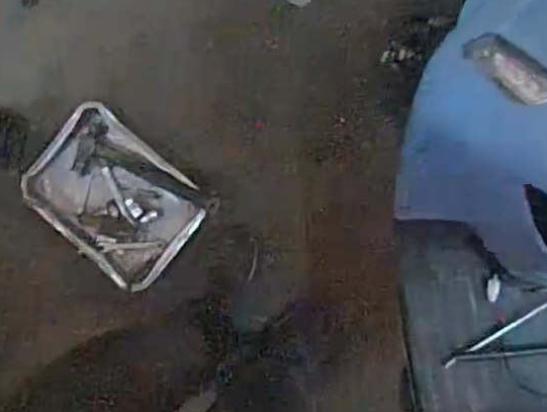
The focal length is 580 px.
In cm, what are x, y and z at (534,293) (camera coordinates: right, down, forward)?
(35.6, 11.7, 86.9)

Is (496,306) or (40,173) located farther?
(40,173)

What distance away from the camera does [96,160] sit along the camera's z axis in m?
1.178

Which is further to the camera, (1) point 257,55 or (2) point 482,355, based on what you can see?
(1) point 257,55

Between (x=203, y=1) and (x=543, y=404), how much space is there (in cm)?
92.2

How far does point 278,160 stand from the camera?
45.95 inches

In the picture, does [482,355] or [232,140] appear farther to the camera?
[232,140]

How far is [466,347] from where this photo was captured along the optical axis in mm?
893

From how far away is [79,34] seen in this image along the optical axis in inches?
46.38

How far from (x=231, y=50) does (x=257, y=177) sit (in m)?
0.271

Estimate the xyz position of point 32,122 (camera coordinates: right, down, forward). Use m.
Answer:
(-0.508, -0.175, 1.166)

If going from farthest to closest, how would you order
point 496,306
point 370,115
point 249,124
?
1. point 249,124
2. point 370,115
3. point 496,306

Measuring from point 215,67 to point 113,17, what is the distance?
24.5 cm

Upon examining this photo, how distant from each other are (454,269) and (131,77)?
744mm

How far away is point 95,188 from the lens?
118.3cm

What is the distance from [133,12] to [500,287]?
86.1 cm

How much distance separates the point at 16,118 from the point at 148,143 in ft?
0.941

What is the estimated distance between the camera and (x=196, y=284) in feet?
3.822

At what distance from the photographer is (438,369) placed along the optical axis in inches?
35.29

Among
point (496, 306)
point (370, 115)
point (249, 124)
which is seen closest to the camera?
point (496, 306)

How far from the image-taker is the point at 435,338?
89.9 cm

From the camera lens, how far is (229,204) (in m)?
1.183

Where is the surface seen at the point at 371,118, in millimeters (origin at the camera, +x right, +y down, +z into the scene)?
(174, -159, 1070)
